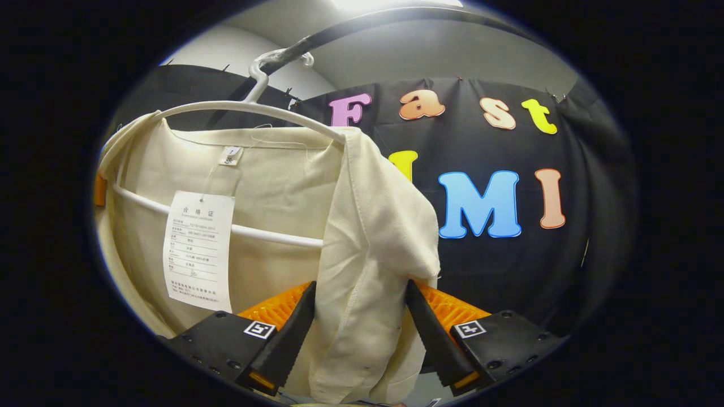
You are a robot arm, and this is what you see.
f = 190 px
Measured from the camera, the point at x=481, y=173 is 57.6 centimetres away.
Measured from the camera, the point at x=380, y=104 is 78.7 centimetres away.
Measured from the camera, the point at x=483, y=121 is 58.1 centimetres away.
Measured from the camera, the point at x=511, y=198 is 51.1 centimetres away.
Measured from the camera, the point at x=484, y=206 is 55.4 centimetres away.
